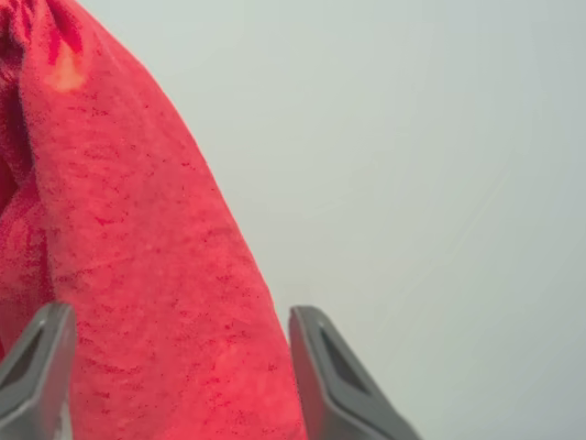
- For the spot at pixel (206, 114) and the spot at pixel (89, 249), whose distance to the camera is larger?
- The spot at pixel (206, 114).
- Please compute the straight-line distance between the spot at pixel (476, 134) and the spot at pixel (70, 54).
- 58.4 centimeters.
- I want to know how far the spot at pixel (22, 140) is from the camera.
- 14.6 centimeters.
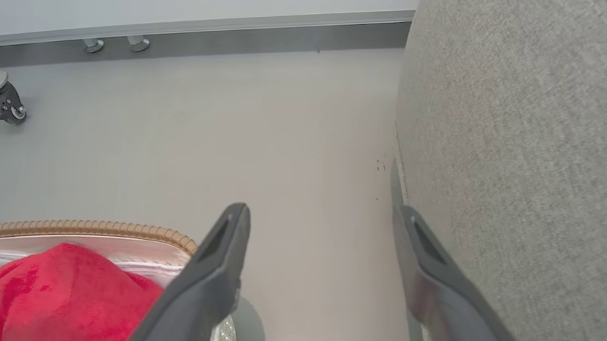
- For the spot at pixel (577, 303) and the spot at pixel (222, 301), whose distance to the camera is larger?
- The spot at pixel (577, 303).
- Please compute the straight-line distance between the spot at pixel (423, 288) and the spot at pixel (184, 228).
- 42.7 centimeters.
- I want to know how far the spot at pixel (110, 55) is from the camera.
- 70.8 centimeters.
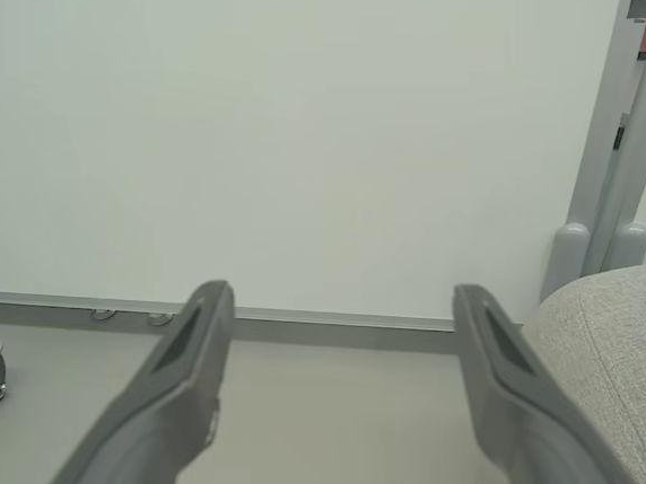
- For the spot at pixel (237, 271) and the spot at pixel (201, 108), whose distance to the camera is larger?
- The spot at pixel (237, 271).
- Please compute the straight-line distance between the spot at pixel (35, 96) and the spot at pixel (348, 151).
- 37.8 centimeters.
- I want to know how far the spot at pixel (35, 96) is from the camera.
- 65.4 centimeters.
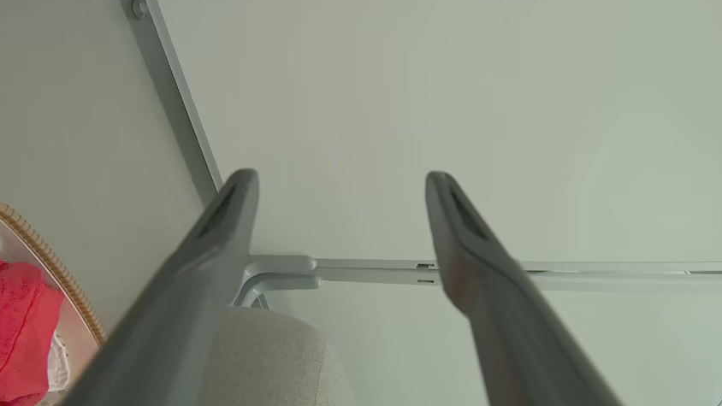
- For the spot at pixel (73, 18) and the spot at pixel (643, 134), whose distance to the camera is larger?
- The spot at pixel (643, 134).
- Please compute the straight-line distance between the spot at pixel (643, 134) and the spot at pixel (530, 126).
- 17.1 centimeters.
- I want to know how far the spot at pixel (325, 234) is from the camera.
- 91.2 centimeters.
